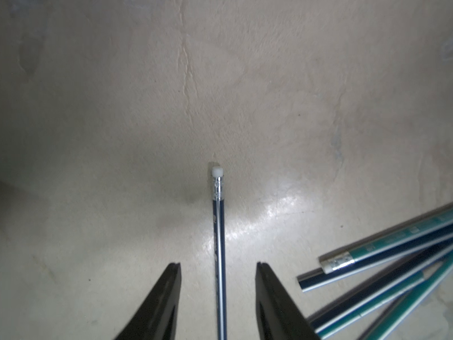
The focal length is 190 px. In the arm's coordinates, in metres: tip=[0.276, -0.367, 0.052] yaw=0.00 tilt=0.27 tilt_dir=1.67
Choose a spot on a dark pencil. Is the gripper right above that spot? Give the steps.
Dark pencil: at (219, 224)
Where the gripper would land: (223, 238)
Error right in the picture: about -0.002 m
Error up in the picture: about 0.010 m
Picture right, in the arm's axes = (cos(yaw), sin(yaw)) = (cos(0.00), sin(0.00)) = (1.000, 0.000)
Picture up, in the arm's axes = (-sin(yaw), cos(yaw)) = (0.000, 1.000)
Move = error right * picture right + error up * picture up = -0.002 * (1.000, 0.000) + 0.010 * (0.000, 1.000) = (-0.002, 0.010) m
New position = tip + move = (0.276, -0.367) + (-0.002, 0.010) = (0.274, -0.357) m
Length of the move = sqrt((-0.002)^2 + 0.010^2) = 0.010 m
Lined up (within 0.02 m)? 0.010 < 0.02, so yes
